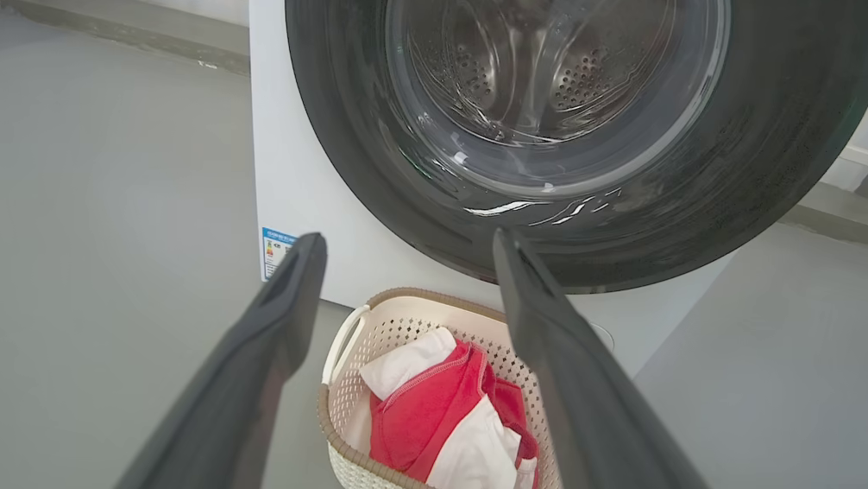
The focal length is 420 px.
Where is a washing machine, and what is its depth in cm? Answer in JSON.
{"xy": [660, 118], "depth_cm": 42.6}
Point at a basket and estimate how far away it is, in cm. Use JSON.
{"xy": [403, 313], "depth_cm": 55.2}
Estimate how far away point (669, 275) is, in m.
0.434
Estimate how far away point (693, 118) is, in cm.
40.8
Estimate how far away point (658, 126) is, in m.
0.429
